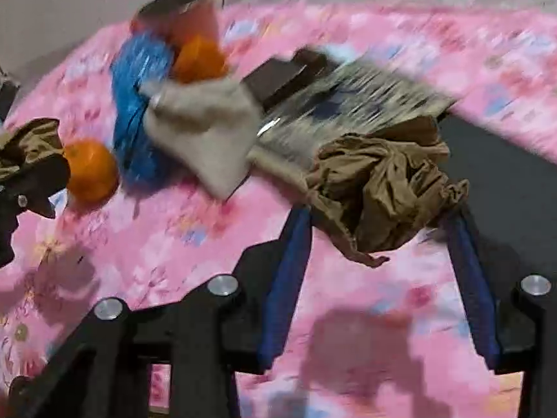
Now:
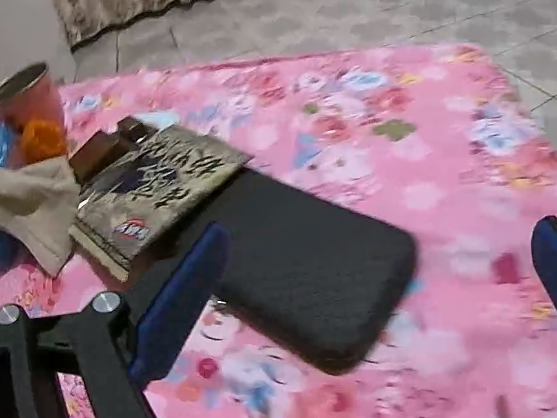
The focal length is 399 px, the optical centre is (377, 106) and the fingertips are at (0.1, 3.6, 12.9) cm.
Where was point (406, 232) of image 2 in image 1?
out of view
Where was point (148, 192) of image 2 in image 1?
[352, 121]
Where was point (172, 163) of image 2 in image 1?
[374, 95]
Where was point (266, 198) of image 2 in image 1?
[468, 139]
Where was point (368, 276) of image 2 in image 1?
out of view
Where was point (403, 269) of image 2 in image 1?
out of view
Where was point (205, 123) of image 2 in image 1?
[389, 62]
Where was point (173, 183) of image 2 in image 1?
[382, 115]
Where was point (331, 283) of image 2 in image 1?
[536, 221]
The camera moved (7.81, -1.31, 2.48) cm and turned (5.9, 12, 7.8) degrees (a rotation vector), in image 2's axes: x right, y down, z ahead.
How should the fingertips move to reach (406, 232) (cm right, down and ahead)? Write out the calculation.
Match in image 1: out of view, so can't triangulate
Depth ~ 19.9 cm
Right of the camera ~ 1.5 cm
Down from the camera ~ 6.5 cm
From the fingertips = (right, down, depth) - fingertips = (1.5, 6.5, 19.9) - (0.1, 3.6, 12.9) = (1.4, 2.9, 7.0) cm
Is that point where the fingertips would close? no
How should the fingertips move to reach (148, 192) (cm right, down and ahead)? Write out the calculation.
Match in image 1: (352, 121)
Lens distortion: too large to triangulate
Depth ~ 21.0 cm
Right of the camera ~ -14.0 cm
Down from the camera ~ 5.2 cm
From the fingertips = (right, down, depth) - fingertips = (-14.0, 5.2, 21.0) - (0.1, 3.6, 12.9) = (-14.1, 1.6, 8.1) cm
Is that point where the fingertips would close? no
